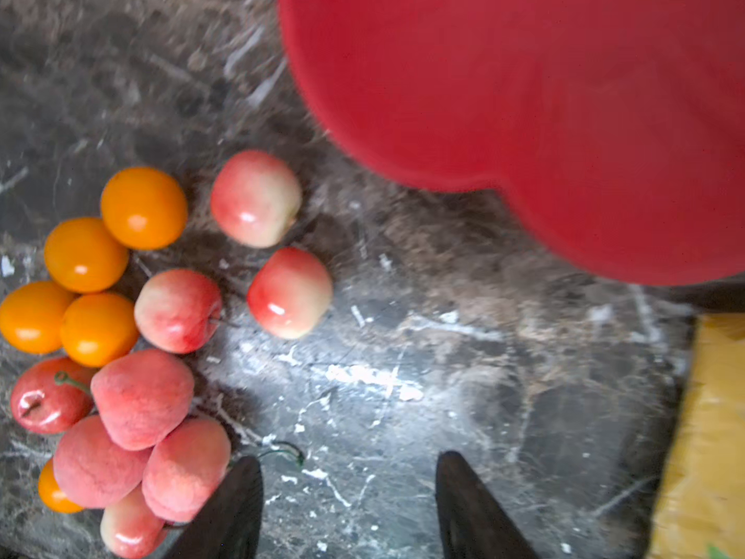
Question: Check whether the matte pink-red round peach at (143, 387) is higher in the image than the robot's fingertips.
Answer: Yes.

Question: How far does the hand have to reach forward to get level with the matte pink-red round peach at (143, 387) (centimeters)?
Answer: 5.2 centimeters more.

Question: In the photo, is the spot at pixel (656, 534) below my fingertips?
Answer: Yes.

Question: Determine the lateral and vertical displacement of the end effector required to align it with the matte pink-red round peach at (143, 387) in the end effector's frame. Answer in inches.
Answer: It's 3.5 inches to the left and 0.8 inches down.

